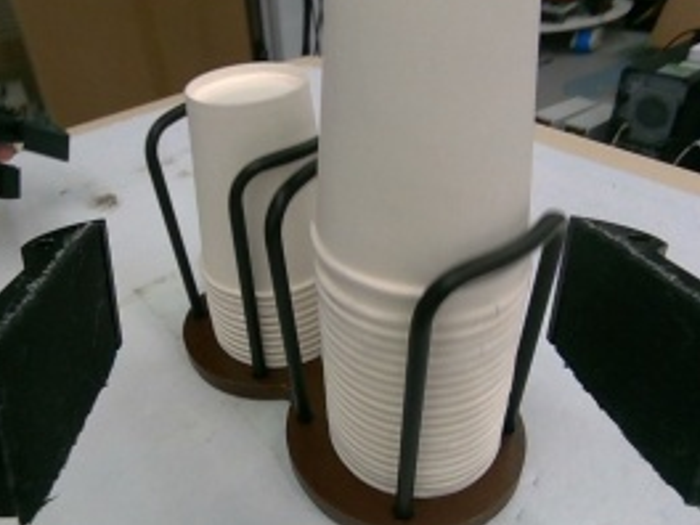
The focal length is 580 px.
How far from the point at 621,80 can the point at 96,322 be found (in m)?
1.775

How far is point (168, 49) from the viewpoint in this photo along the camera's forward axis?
217.7 cm

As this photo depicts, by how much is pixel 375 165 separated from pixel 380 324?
0.053 m

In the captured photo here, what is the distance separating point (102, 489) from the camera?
25.1 cm

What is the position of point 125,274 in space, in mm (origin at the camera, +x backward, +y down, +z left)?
(-392, 8, 158)

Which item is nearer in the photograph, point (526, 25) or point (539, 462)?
point (526, 25)

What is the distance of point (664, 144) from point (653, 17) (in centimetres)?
194.3

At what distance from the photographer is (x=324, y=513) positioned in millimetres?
239

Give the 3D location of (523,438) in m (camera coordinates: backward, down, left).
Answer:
(-0.259, 0.078, -0.075)

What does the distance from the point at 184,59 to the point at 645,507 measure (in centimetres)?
232.3

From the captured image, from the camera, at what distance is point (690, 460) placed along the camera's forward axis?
0.079m

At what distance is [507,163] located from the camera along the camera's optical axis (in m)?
0.165

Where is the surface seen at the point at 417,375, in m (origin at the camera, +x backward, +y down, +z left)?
(-0.182, 0.035, -0.021)

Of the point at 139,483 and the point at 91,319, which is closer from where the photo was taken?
the point at 91,319

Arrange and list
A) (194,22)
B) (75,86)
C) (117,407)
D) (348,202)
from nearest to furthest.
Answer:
1. (348,202)
2. (117,407)
3. (75,86)
4. (194,22)

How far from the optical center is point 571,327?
0.109 m

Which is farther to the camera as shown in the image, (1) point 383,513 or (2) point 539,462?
(2) point 539,462

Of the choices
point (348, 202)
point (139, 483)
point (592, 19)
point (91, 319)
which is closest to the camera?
point (91, 319)

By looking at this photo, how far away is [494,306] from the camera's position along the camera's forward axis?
0.623 ft

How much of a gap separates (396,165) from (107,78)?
2.214m

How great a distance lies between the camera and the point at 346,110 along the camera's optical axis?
16.4 cm

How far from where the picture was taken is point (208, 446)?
269 millimetres

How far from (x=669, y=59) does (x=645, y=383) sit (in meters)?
1.799
